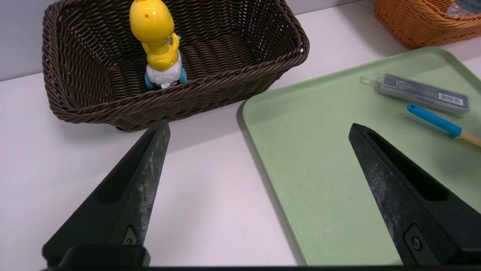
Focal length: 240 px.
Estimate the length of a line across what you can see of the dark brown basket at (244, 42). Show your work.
True size ≈ 28.5 cm
Edges: (43, 65), (296, 65)
Size in pixels = 296 - 43 = 253 px
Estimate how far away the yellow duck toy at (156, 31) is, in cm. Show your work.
True size ≈ 4.6 cm
Edges: (139, 40), (173, 23)
Size in pixels = √((173 - 139)² + (40 - 23)²) = 38 px
Distance = focal length · true size / size in pixels = 240 · 4.6 / 38 = 29.1 cm
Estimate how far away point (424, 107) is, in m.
0.366
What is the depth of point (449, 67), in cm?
40.6
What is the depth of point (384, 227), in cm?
28.4
